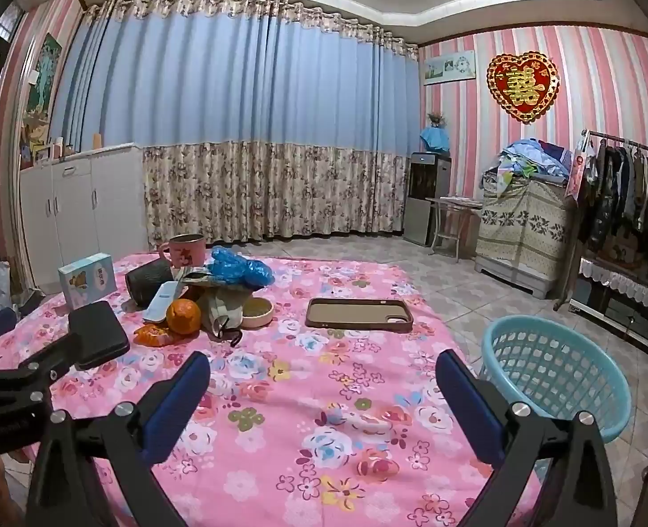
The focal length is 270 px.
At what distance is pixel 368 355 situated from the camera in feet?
0.98

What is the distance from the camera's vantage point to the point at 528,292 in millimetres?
1740

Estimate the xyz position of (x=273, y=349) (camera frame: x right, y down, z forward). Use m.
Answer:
(-0.059, 0.100, 0.306)

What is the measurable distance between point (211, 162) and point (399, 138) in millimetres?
2092

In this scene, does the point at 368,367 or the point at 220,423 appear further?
the point at 368,367

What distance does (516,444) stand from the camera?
44 millimetres

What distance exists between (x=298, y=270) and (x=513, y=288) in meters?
2.00

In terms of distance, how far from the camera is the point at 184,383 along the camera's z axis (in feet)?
0.25

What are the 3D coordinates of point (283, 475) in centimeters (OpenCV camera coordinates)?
(-2.9, 15.3, 15.3)

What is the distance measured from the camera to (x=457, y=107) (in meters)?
2.47

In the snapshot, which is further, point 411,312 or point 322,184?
point 322,184

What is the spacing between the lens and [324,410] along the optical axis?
21.2 centimetres

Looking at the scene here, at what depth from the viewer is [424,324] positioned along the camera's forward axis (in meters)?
0.38

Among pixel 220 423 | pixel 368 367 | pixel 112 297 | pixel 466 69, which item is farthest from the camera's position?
pixel 466 69

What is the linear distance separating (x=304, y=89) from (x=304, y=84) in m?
0.05

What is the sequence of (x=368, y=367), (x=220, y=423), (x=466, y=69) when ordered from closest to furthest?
(x=220, y=423) → (x=368, y=367) → (x=466, y=69)

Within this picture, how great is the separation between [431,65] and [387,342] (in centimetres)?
367.8

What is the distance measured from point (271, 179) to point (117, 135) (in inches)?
59.22

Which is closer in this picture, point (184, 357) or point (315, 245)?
point (184, 357)

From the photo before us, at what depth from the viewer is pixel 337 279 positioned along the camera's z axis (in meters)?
0.52

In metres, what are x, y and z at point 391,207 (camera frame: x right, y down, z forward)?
(0.796, -0.660, 3.126)

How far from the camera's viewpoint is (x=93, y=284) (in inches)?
14.12

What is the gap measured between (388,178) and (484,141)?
1203 millimetres
